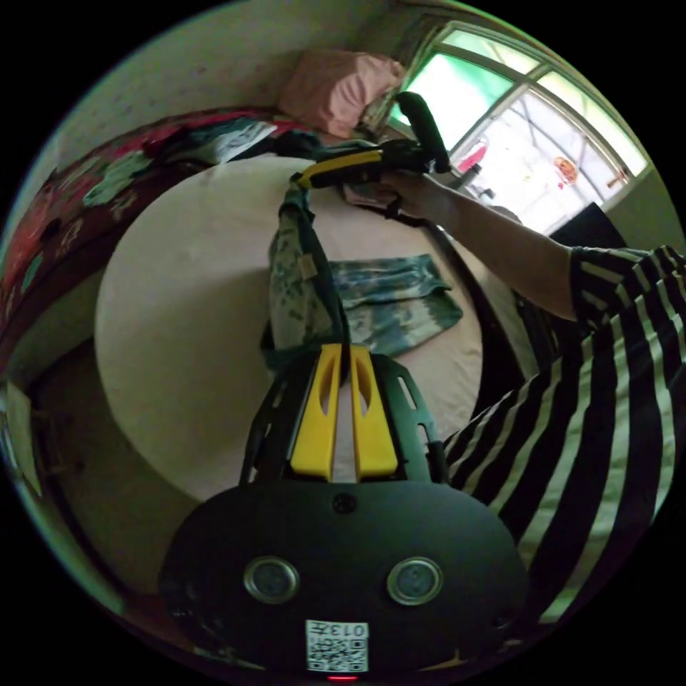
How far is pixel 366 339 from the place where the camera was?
0.425m

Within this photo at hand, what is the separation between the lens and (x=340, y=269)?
0.489m
